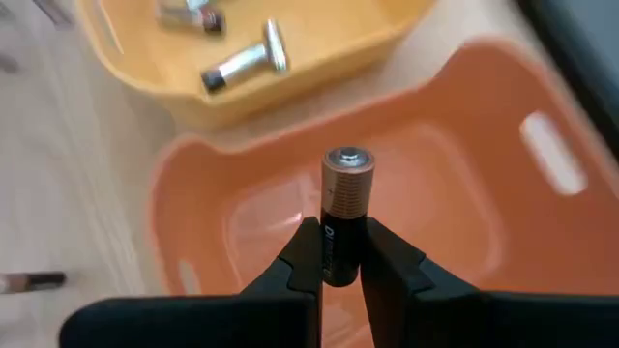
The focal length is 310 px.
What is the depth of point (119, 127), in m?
0.211
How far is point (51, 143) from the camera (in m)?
0.204
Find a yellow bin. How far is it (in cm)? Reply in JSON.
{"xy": [342, 34], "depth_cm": 23.8}
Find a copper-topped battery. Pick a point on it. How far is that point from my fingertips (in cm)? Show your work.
Where the fingertips would meet: at (341, 228), depth ≈ 10.9 cm
Copper-topped battery: at (346, 160), depth ≈ 8.2 cm
Forward = object depth − fingertip depth = 8.2 − 10.9 = -2.7 cm
Right of the fingertips ≈ -0.1 cm
Down from the fingertips ≈ -2.2 cm
Distance = √(forward² + right² + down²) = √((-2.7)² + (-0.1)² + (-2.2)²) = 3.5 cm
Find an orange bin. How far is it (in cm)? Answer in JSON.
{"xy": [495, 189], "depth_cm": 20.3}
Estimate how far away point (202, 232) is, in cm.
17.0
